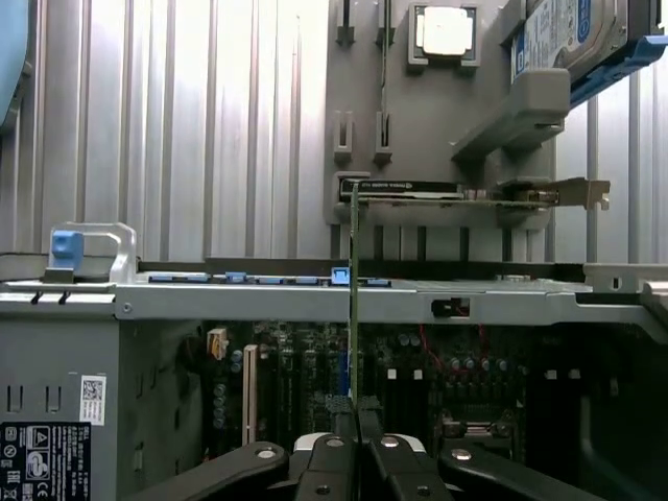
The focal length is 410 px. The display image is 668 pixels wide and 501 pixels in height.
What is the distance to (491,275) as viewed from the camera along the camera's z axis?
14.20 inches

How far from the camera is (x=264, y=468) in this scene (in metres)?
0.084

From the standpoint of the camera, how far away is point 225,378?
0.358m

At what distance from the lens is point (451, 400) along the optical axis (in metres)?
0.358

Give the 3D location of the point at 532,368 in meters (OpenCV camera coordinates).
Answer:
(0.175, 0.100, 0.357)

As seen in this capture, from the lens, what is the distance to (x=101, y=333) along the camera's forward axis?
21.4cm

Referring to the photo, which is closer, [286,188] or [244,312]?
[244,312]

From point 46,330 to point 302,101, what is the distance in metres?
0.276

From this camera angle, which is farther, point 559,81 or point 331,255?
point 331,255

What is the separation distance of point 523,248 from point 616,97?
17.0cm

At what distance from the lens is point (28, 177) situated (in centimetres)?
37.9

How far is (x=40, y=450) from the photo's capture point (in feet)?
0.699

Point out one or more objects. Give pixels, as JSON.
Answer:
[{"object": "ram", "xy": [355, 292]}]

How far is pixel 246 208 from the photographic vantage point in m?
0.379

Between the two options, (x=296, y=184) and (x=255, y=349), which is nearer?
(x=255, y=349)

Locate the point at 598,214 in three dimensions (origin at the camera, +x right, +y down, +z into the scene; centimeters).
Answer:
(24.9, -3.8, 38.3)

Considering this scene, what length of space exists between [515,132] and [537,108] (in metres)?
0.046

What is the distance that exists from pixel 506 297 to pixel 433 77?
0.247 metres
